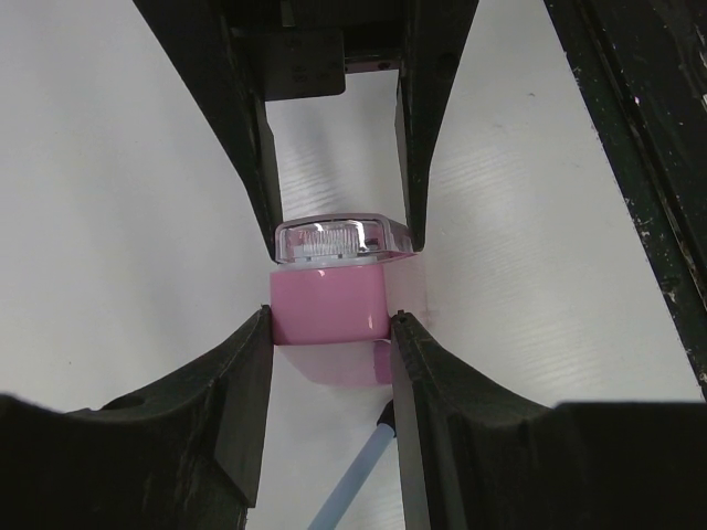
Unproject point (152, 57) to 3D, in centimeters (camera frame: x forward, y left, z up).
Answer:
(37.2, 17.7, 18.4)

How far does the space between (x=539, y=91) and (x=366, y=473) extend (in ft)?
1.025

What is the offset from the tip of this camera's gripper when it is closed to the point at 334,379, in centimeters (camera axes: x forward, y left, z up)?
(2.3, 0.2, -2.5)

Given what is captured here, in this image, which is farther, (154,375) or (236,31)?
(154,375)

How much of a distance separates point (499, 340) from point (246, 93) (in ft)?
0.827

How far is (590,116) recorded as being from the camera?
1.097 ft

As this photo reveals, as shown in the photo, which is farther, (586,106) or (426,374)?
(586,106)

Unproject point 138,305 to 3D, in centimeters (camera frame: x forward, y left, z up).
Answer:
(35.1, 17.8, -2.9)

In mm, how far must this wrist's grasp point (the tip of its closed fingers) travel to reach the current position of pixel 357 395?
196

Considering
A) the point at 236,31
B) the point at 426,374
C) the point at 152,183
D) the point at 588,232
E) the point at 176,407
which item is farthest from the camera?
the point at 152,183

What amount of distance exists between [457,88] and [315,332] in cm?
28.2

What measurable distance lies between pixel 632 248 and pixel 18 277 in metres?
0.497

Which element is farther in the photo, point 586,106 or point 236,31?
point 586,106

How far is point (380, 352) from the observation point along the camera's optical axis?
0.521ft

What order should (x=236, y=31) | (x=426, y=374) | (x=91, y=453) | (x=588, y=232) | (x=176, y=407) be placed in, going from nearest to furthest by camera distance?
1. (x=91, y=453)
2. (x=176, y=407)
3. (x=426, y=374)
4. (x=236, y=31)
5. (x=588, y=232)

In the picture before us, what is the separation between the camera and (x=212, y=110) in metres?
0.147

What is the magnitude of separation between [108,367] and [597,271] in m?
0.391

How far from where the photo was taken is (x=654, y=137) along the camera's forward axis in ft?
1.086

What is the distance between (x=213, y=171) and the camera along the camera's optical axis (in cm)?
35.7

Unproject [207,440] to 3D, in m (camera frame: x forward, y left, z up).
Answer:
(0.078, 0.027, -0.031)

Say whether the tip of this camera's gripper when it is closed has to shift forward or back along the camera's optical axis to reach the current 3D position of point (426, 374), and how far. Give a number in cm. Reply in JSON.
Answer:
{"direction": "back", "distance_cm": 5.7}

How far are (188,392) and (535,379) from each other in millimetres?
295

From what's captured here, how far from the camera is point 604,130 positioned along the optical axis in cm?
33.9

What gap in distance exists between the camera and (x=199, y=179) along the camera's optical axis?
0.357 m

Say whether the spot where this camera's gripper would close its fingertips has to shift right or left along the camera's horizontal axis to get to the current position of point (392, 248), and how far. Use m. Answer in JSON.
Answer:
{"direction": "right", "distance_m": 0.020}

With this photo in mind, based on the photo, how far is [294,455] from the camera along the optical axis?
32.9cm

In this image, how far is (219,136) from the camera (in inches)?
6.07
